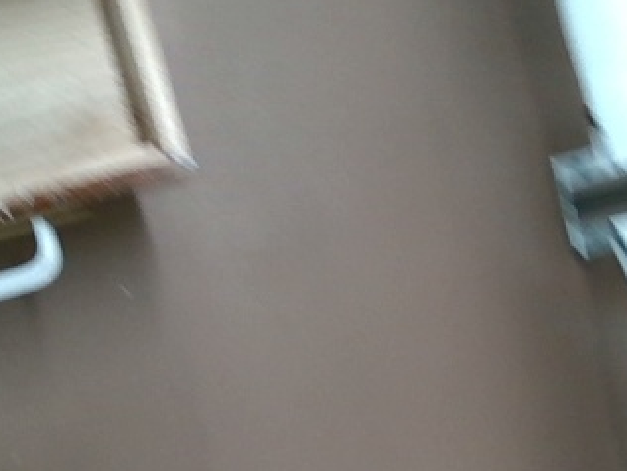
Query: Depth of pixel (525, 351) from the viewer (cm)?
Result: 64.2 centimeters, roughly.
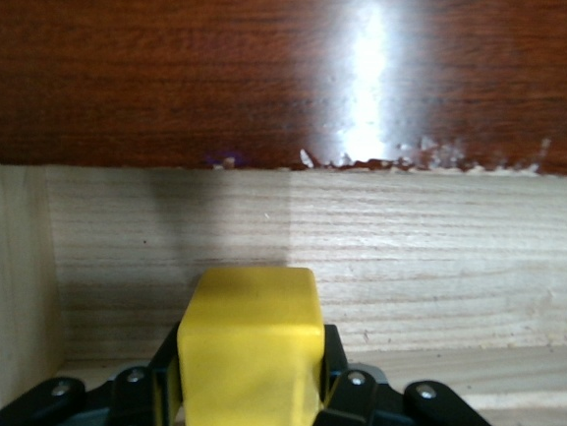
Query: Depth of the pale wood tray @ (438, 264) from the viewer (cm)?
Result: 21.1 centimeters, roughly.
